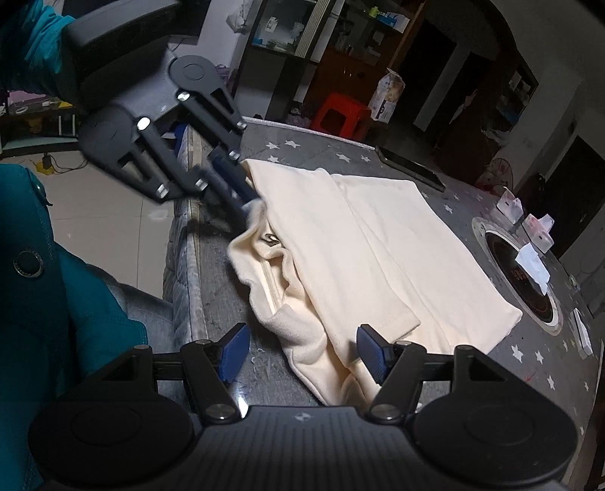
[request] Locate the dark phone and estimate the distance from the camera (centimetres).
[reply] 411,167, 52.6 centimetres
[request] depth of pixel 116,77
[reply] Roughly 13.0 centimetres from the viewpoint.
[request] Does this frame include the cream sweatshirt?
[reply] Yes
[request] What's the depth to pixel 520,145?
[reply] The camera is 294.1 centimetres from pixel 520,145.
